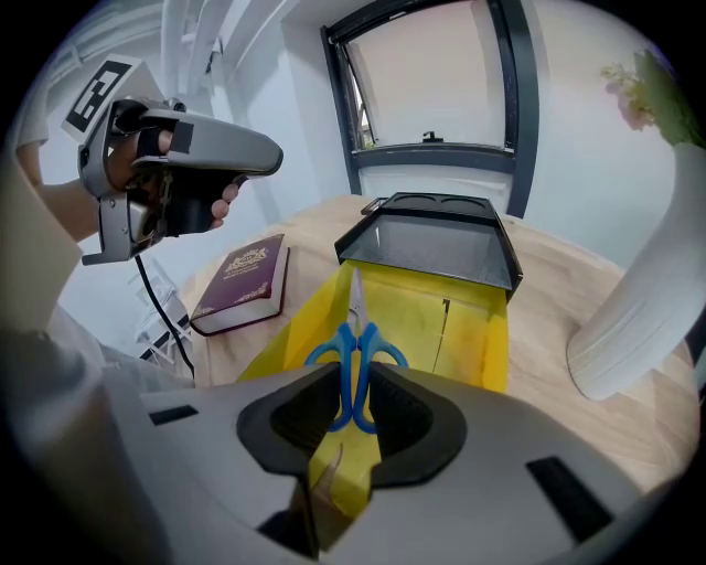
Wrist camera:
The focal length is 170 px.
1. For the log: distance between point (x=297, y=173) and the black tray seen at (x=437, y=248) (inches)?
37.4 inches
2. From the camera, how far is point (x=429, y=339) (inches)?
6.5 inches
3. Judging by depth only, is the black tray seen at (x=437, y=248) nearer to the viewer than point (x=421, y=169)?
Yes
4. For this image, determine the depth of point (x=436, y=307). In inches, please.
7.5 inches
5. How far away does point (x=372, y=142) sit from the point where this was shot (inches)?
36.0 inches
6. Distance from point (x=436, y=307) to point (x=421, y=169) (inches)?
33.7 inches
